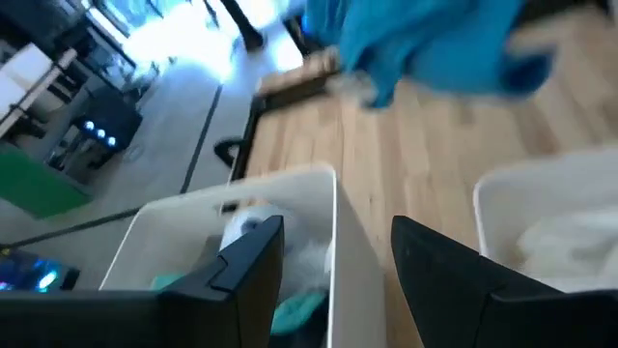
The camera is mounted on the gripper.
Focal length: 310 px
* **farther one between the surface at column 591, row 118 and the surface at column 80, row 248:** the surface at column 80, row 248
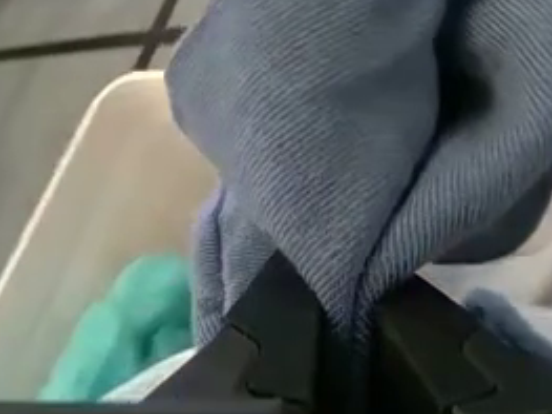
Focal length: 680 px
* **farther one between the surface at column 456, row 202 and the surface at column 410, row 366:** the surface at column 456, row 202
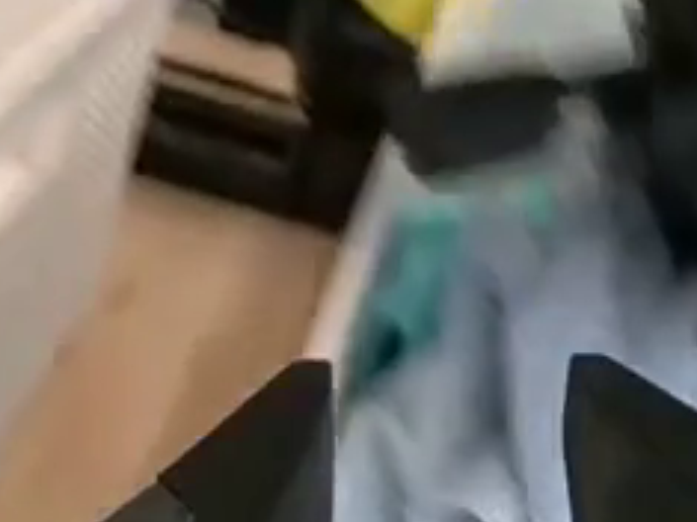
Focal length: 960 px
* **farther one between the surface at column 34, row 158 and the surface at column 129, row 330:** the surface at column 129, row 330
